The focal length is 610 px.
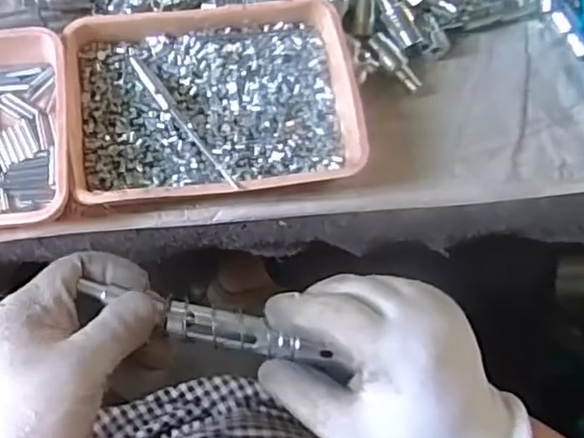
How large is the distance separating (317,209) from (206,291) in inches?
20.37

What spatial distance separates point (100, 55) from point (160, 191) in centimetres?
12.2

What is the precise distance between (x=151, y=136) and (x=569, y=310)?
32.84 inches

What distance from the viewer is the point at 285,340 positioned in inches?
12.97

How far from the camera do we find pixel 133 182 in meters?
0.411

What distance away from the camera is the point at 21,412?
267 millimetres

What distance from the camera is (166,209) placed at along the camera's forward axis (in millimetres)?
425

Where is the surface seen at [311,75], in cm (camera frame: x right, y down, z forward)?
(1.2, -10.8, 44.7)

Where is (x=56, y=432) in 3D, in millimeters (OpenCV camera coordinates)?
(-107, 95, 276)

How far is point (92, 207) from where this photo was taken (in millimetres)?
410

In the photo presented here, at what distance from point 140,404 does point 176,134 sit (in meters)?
0.238

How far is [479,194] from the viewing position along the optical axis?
0.467 m

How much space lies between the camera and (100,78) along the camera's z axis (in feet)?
1.381

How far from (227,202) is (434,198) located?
0.151m

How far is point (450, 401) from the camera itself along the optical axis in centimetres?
30.7

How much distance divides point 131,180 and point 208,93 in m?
0.086

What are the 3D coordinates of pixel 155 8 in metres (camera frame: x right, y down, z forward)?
(-0.102, -0.157, 0.424)

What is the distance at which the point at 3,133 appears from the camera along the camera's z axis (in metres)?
0.407
